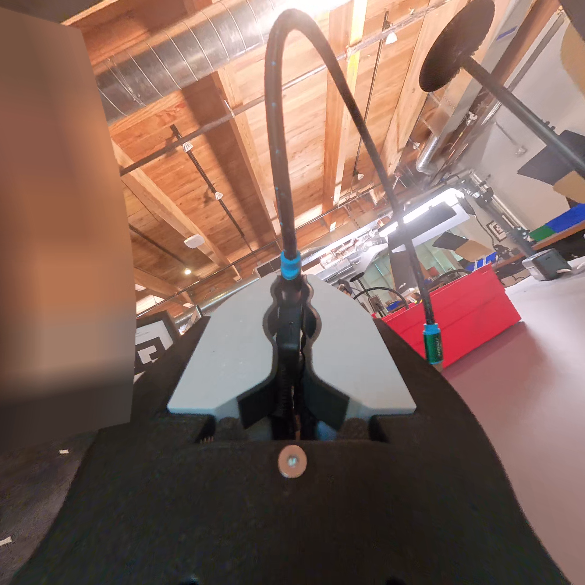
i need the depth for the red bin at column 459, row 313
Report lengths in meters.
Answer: 0.39 m
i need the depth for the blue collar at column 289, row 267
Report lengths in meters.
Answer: 0.12 m
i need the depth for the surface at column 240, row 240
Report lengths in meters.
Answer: 4.96 m
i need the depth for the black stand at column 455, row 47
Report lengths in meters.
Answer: 1.35 m
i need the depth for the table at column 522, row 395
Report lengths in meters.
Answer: 0.21 m
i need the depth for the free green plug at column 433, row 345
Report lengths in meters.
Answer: 0.14 m
